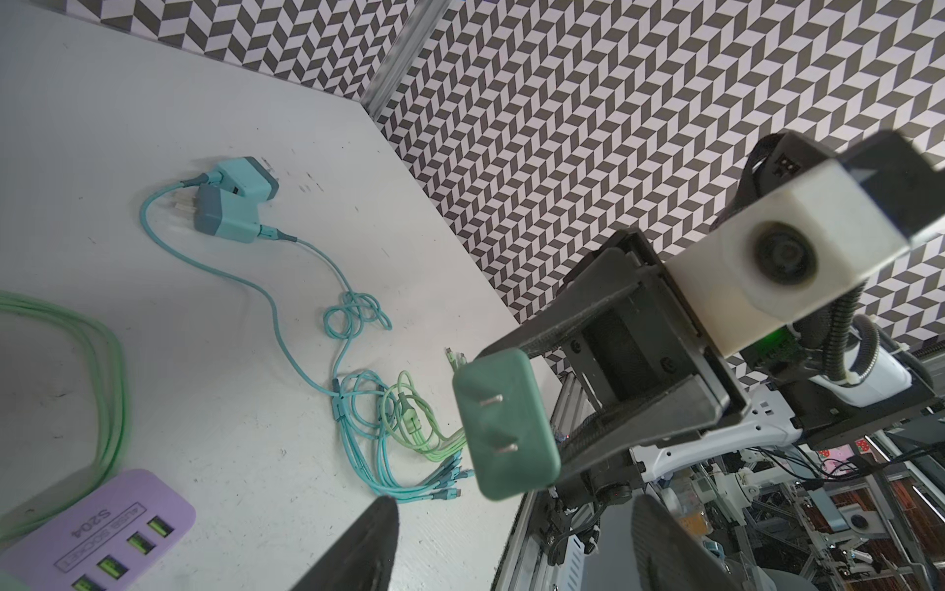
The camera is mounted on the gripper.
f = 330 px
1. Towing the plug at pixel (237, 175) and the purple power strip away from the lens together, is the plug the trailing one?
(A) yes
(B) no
(B)
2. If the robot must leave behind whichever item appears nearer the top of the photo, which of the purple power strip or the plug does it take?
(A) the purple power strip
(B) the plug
(A)
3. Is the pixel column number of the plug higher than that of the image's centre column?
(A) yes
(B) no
(B)
